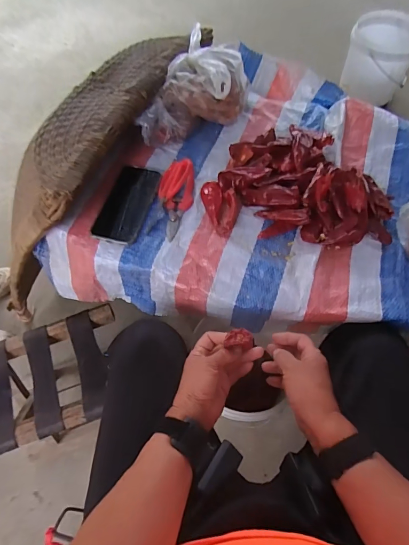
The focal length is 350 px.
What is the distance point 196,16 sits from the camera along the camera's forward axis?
5.799 ft

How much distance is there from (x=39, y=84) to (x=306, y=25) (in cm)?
127.8

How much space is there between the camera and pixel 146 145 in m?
0.657

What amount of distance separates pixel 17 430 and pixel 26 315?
0.453 m

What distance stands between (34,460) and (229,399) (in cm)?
50.7

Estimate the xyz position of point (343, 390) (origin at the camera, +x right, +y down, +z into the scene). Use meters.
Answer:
(0.182, 0.155, 0.460)

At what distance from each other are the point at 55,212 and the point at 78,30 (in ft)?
5.790

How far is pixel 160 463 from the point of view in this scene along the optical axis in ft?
1.171

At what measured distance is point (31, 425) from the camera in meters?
0.633

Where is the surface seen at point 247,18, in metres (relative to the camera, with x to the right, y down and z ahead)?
(0.209, -1.233, 1.704)

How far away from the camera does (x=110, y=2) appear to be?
187.8cm

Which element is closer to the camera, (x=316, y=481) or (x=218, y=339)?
(x=316, y=481)

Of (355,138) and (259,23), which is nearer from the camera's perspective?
(355,138)

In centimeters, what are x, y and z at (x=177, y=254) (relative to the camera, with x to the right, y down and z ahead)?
(-4.4, -2.9, 57.1)

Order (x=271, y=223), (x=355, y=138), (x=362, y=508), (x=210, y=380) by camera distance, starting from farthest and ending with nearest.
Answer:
(x=355, y=138)
(x=271, y=223)
(x=210, y=380)
(x=362, y=508)

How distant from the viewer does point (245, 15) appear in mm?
1699

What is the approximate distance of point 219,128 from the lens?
711 millimetres

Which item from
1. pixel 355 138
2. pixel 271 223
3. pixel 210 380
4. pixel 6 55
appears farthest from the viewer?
pixel 6 55

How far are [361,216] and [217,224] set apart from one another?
23.3cm

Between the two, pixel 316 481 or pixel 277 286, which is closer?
pixel 316 481

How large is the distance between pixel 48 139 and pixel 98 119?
9.2 cm

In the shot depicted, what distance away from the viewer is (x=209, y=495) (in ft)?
1.234

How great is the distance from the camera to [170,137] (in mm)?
651
